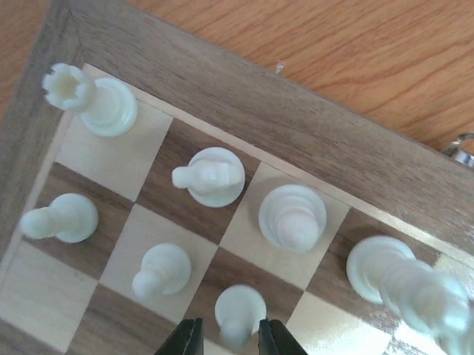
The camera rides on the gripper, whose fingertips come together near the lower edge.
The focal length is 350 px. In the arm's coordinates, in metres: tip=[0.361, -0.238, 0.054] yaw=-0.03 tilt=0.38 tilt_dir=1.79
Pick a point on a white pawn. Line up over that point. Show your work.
White pawn: at (238, 312)
Spot straight below the gripper: (233, 334)
Offset right in the picture ≈ 0.001 m
Offset up in the picture ≈ 0.004 m
Picture right, in the arm's axes = (cos(yaw), sin(yaw)) = (cos(-0.03), sin(-0.03)) = (1.000, -0.030)
Picture up, in the arm's axes = (-sin(yaw), cos(yaw)) = (0.030, 1.000)
Move = offset right × picture right + offset up × picture up = 0.001 × (1.000, -0.030) + 0.004 × (0.030, 1.000) = (0.001, 0.004) m
Goal = tip + move = (0.361, -0.238) + (0.001, 0.004) = (0.362, -0.234) m
Distance to move = √(0.001² + 0.004²) = 0.004 m
Lined up before moving (within 0.02 m)? 0.004 < 0.02, so yes
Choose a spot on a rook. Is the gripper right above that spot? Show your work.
Rook: at (90, 94)
Spot straight below the gripper: (233, 334)
Offset right in the picture ≈ -0.035 m
Offset up in the picture ≈ 0.065 m
Picture right, in the arm's axes = (cos(yaw), sin(yaw)) = (cos(-0.03), sin(-0.03)) = (1.000, -0.030)
Picture up, in the arm's axes = (-sin(yaw), cos(yaw)) = (0.030, 1.000)
Move = offset right × picture right + offset up × picture up = -0.035 × (1.000, -0.030) + 0.065 × (0.030, 1.000) = (-0.033, 0.066) m
Goal = tip + move = (0.361, -0.238) + (-0.033, 0.066) = (0.328, -0.172) m
Distance to move = √((-0.033)² + 0.066²) = 0.074 m
Lined up (within 0.02 m)? 0.074 ≥ 0.02, so no
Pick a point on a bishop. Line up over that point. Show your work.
Bishop: at (291, 216)
Spot straight below the gripper: (233, 334)
Offset right in the picture ≈ 0.014 m
Offset up in the picture ≈ 0.035 m
Picture right, in the arm's axes = (cos(yaw), sin(yaw)) = (cos(-0.03), sin(-0.03)) = (1.000, -0.030)
Picture up, in the arm's axes = (-sin(yaw), cos(yaw)) = (0.030, 1.000)
Move = offset right × picture right + offset up × picture up = 0.014 × (1.000, -0.030) + 0.035 × (0.030, 1.000) = (0.015, 0.035) m
Goal = tip + move = (0.361, -0.238) + (0.015, 0.035) = (0.376, -0.203) m
Distance to move = √(0.015² + 0.035²) = 0.038 m
Lined up before moving (within 0.02 m)? 0.038 ≥ 0.02, so no
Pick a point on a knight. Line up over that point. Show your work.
Knight: at (206, 176)
Spot straight below the gripper: (233, 334)
Offset right in the picture ≈ -0.004 m
Offset up in the picture ≈ 0.044 m
Picture right, in the arm's axes = (cos(yaw), sin(yaw)) = (cos(-0.03), sin(-0.03)) = (1.000, -0.030)
Picture up, in the arm's axes = (-sin(yaw), cos(yaw)) = (0.030, 1.000)
Move = offset right × picture right + offset up × picture up = -0.004 × (1.000, -0.030) + 0.044 × (0.030, 1.000) = (-0.003, 0.044) m
Goal = tip + move = (0.361, -0.238) + (-0.003, 0.044) = (0.358, -0.194) m
Distance to move = √((-0.003)² + 0.044²) = 0.044 m
Lined up before moving (within 0.02 m)? 0.044 ≥ 0.02, so no
